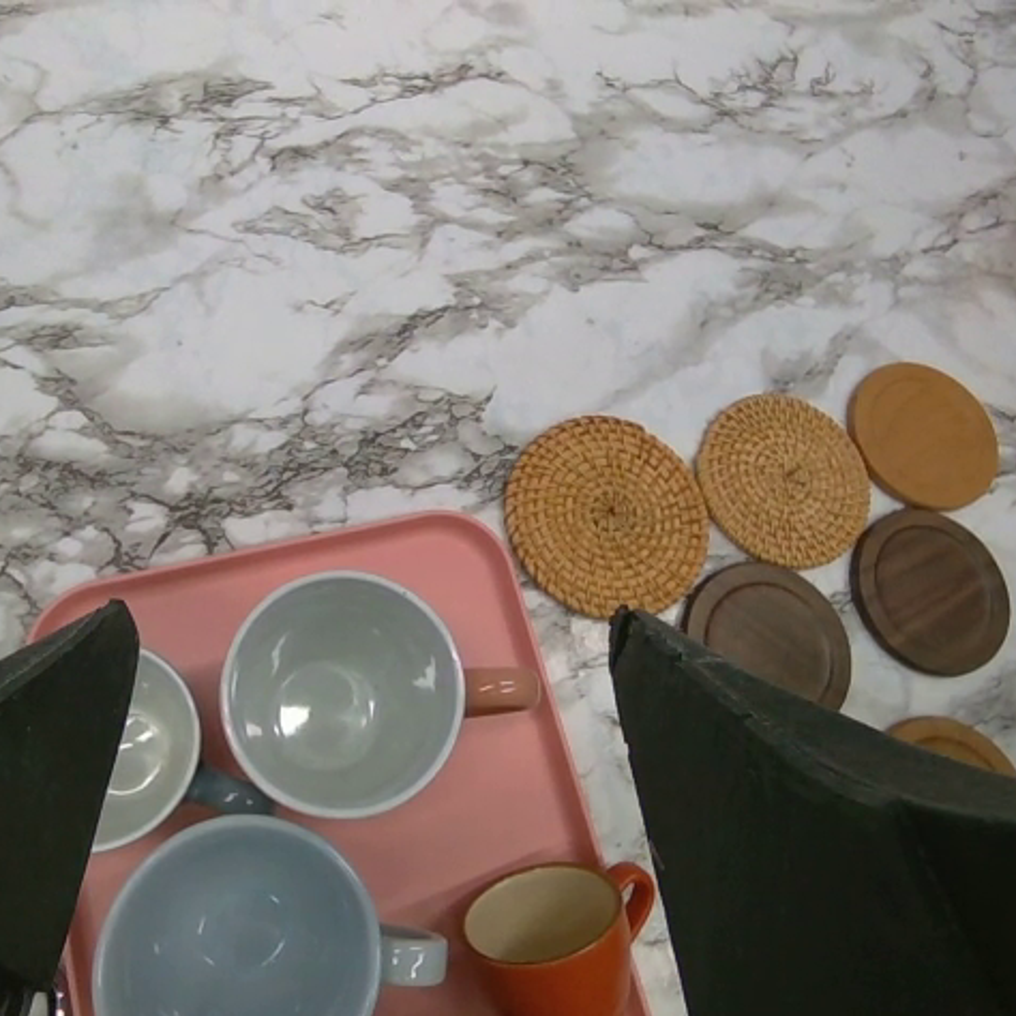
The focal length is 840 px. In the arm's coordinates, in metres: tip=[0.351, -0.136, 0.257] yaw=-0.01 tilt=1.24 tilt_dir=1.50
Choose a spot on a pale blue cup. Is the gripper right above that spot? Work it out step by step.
Pale blue cup: at (236, 933)
Where the gripper would land: (310, 743)
Offset right in the picture ≈ -0.022 m
Offset up in the picture ≈ -0.066 m
Picture right, in the arm's axes = (cos(yaw), sin(yaw)) = (cos(-0.01), sin(-0.01)) = (1.000, -0.010)
Picture up, in the arm's axes = (-sin(yaw), cos(yaw)) = (0.010, 1.000)
Move = offset right · picture right + offset up · picture up = -0.022 · (1.000, -0.010) + (-0.066) · (0.010, 1.000) = (-0.023, -0.066) m
Goal = tip + move = (0.351, -0.136) + (-0.023, -0.066) = (0.328, -0.202) m
Distance to move = √((-0.023)² + (-0.066)²) = 0.070 m
Lined up (within 0.02 m)? 0.070 ≥ 0.02, so no
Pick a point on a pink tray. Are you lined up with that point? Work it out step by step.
Pink tray: at (444, 562)
Where the gripper would land: (310, 743)
Offset right in the picture ≈ 0.064 m
Offset up in the picture ≈ 0.091 m
Picture right, in the arm's axes = (cos(yaw), sin(yaw)) = (cos(-0.01), sin(-0.01)) = (1.000, -0.010)
Picture up, in the arm's axes = (-sin(yaw), cos(yaw)) = (0.010, 1.000)
Move = offset right · picture right + offset up · picture up = 0.064 · (1.000, -0.010) + 0.091 · (0.010, 1.000) = (0.065, 0.090) m
Goal = tip + move = (0.351, -0.136) + (0.065, 0.090) = (0.416, -0.046) m
Distance to move = √(0.065² + 0.090²) = 0.111 m
Lined up (within 0.02 m)? 0.111 ≥ 0.02, so no
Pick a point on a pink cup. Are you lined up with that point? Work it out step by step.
Pink cup: at (341, 693)
Where the gripper would land: (310, 743)
Offset right in the picture ≈ 0.013 m
Offset up in the picture ≈ 0.020 m
Picture right, in the arm's axes = (cos(yaw), sin(yaw)) = (cos(-0.01), sin(-0.01)) = (1.000, -0.010)
Picture up, in the arm's axes = (-sin(yaw), cos(yaw)) = (0.010, 1.000)
Move = offset right · picture right + offset up · picture up = 0.013 · (1.000, -0.010) + 0.020 · (0.010, 1.000) = (0.013, 0.020) m
Goal = tip + move = (0.351, -0.136) + (0.013, 0.020) = (0.364, -0.116) m
Distance to move = √(0.013² + 0.020²) = 0.024 m
Lined up (within 0.02 m)? 0.024 ≥ 0.02, so no
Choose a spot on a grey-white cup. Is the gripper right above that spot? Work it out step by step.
Grey-white cup: at (155, 751)
Where the gripper would land: (310, 743)
Offset right in the picture ≈ -0.055 m
Offset up in the picture ≈ -0.005 m
Picture right, in the arm's axes = (cos(yaw), sin(yaw)) = (cos(-0.01), sin(-0.01)) = (1.000, -0.010)
Picture up, in the arm's axes = (-sin(yaw), cos(yaw)) = (0.010, 1.000)
Move = offset right · picture right + offset up · picture up = -0.055 · (1.000, -0.010) + (-0.005) · (0.010, 1.000) = (-0.055, -0.004) m
Goal = tip + move = (0.351, -0.136) + (-0.055, -0.004) = (0.296, -0.140) m
Distance to move = √((-0.055)² + (-0.004)²) = 0.055 m
Lined up (within 0.02 m)? 0.055 ≥ 0.02, so no
